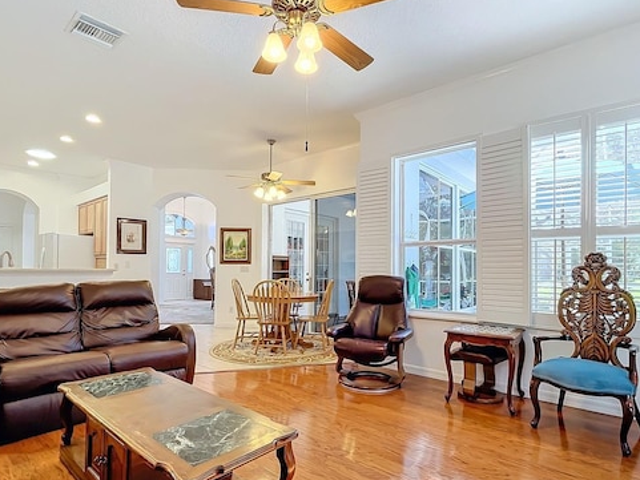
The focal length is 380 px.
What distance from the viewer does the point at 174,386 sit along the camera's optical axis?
2120 mm

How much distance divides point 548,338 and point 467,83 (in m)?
2.50

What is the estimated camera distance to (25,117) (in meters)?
4.95

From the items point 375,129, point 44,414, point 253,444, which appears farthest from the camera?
point 375,129

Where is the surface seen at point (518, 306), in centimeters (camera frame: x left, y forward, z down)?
(-177, 335, 60)

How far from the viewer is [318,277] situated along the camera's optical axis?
6.63 metres

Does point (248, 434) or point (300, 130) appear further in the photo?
point (300, 130)

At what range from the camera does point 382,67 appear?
362 centimetres

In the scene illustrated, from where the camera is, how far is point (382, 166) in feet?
14.6

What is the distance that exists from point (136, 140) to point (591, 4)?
5419mm

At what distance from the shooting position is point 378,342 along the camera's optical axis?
3454 mm

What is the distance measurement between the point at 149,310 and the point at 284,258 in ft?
12.4

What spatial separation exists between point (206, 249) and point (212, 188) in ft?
19.1

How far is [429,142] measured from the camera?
13.5 feet

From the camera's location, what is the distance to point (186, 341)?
3.33 metres

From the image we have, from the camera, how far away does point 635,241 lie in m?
2.89

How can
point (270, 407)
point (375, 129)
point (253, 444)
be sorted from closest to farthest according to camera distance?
point (253, 444)
point (270, 407)
point (375, 129)

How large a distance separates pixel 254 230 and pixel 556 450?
5.76 metres

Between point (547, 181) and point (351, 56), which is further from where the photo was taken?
point (547, 181)

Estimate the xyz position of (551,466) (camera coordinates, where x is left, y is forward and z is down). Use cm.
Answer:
(-134, 210, 131)

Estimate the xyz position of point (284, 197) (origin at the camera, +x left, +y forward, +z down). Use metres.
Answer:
(0.60, 6.56, -0.69)

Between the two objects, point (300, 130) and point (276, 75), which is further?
point (300, 130)

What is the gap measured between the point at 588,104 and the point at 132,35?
3.69 m
